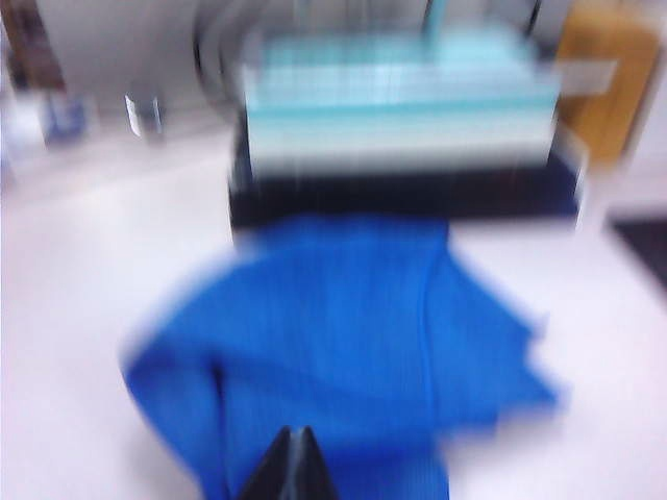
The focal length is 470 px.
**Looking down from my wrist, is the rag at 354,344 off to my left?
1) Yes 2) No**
2

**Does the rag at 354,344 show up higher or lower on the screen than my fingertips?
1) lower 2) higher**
2

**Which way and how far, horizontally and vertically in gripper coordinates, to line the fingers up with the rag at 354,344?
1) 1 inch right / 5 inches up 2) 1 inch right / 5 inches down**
2

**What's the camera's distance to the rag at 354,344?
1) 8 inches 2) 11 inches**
2

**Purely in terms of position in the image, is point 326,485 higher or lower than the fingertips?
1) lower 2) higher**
1

